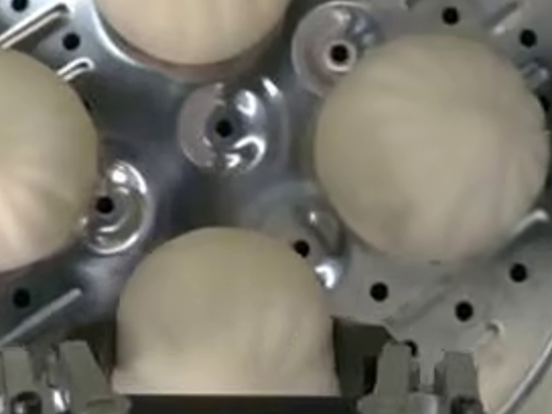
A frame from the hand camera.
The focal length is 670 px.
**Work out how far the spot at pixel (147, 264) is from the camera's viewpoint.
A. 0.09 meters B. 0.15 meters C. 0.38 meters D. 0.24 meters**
D

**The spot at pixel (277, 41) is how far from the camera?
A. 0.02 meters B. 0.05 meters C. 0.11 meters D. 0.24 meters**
D

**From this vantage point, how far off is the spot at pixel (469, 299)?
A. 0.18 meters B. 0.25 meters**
B

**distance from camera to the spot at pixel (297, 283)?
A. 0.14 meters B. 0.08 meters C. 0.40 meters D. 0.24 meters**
D

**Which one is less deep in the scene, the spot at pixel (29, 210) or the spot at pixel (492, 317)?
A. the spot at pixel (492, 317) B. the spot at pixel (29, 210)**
B

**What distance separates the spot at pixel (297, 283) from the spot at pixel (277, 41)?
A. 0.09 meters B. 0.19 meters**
A

